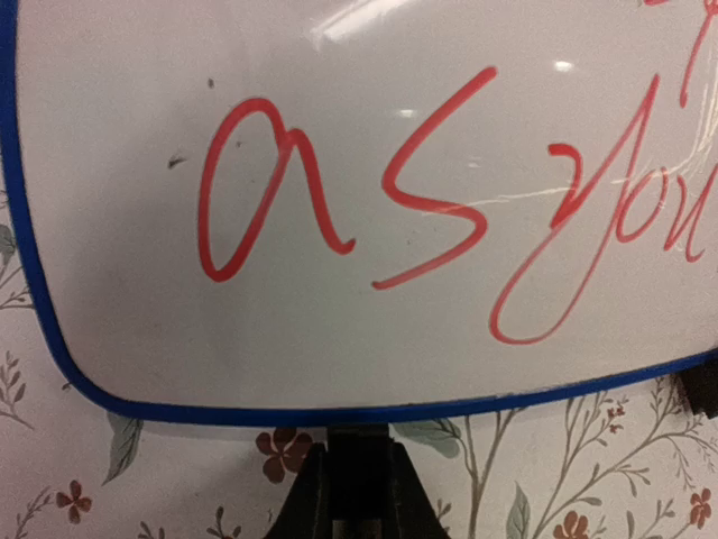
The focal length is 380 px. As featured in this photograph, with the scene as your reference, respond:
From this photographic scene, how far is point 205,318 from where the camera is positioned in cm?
7.6

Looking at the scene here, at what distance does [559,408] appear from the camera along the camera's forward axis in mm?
114

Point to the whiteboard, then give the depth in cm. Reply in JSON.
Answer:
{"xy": [359, 202], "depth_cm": 7.0}

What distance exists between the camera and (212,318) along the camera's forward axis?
0.076 m

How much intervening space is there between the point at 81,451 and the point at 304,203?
0.332ft

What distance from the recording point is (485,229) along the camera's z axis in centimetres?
7.5

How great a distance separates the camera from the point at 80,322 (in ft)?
0.243

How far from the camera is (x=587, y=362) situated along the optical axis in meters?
0.102

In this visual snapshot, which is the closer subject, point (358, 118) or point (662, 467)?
point (358, 118)

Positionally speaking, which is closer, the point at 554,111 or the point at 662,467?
the point at 554,111

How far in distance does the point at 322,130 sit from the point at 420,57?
0.073 feet

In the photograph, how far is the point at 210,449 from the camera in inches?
3.72

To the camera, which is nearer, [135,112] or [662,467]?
[135,112]

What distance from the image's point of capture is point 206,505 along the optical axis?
0.085 meters

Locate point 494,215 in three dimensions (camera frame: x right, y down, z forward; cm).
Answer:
(2.8, -1.0, 7.5)

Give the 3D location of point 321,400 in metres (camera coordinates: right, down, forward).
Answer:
(-0.008, 0.032, 0.087)

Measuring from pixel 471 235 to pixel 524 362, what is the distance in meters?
0.043
